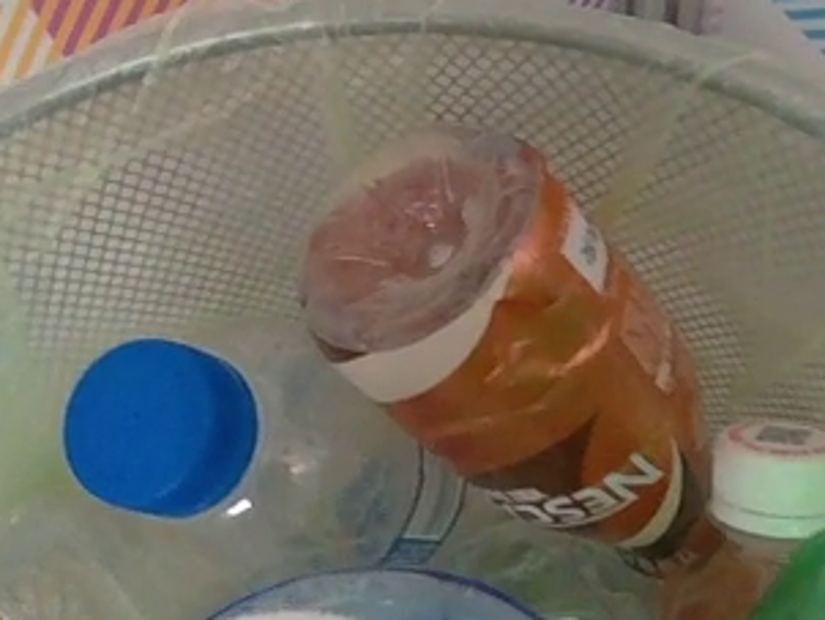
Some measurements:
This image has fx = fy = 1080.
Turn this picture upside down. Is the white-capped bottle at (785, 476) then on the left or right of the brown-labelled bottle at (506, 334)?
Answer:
Left
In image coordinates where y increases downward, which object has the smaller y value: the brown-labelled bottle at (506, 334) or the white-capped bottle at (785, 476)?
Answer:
The brown-labelled bottle
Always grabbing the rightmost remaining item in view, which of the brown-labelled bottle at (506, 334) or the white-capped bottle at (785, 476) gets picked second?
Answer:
The brown-labelled bottle
